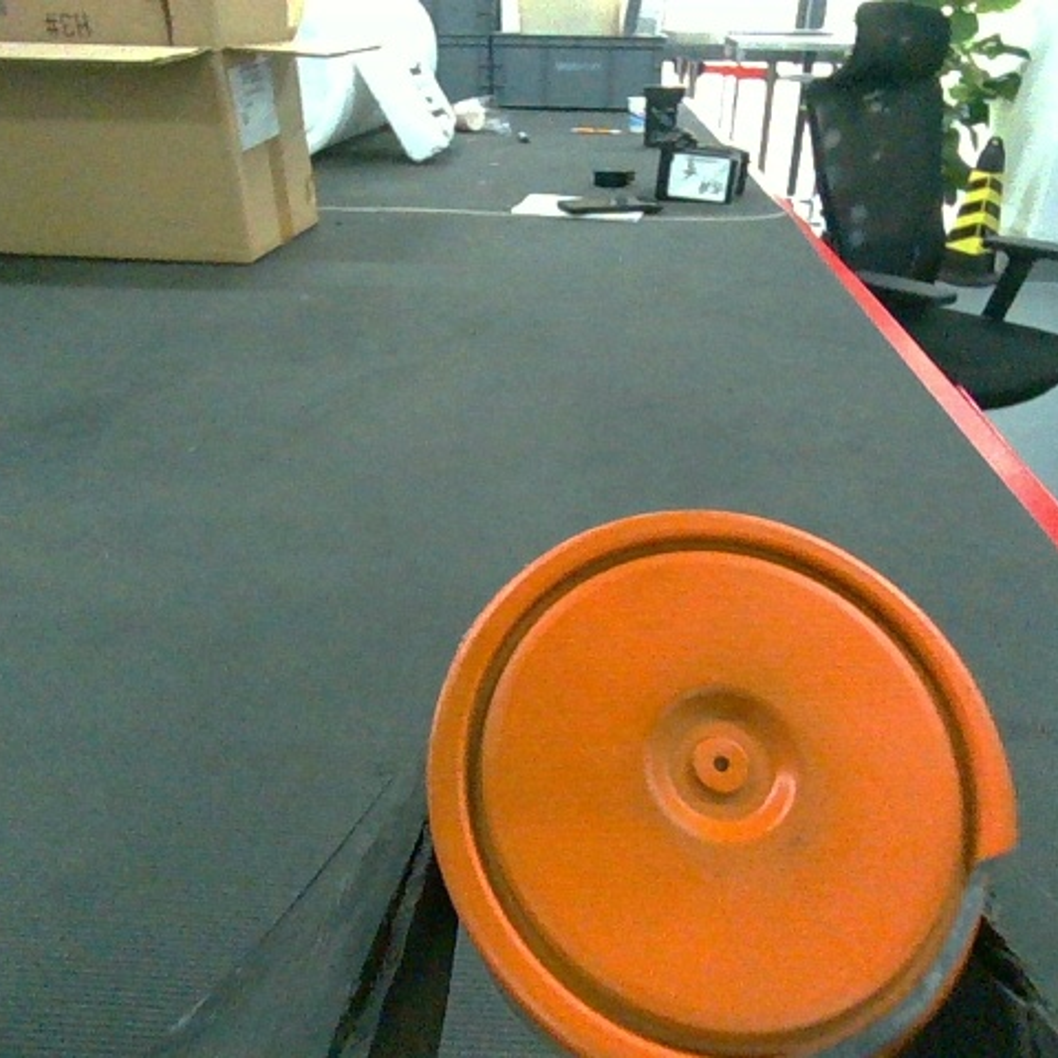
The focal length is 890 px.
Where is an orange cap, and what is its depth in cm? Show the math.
Location: (721, 787)
Edges: (431, 789), (1008, 778)
Size in pixels = sqrt((1008 - 431)^2 + (789 - 778)^2) = 577 px
Actual size ≈ 4.5 cm
Depth = focal length * actual size / size in pixels = 890 * 4.5 / 577 = 6.9 cm
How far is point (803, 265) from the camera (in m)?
1.177
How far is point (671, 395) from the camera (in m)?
0.803
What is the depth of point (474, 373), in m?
0.842
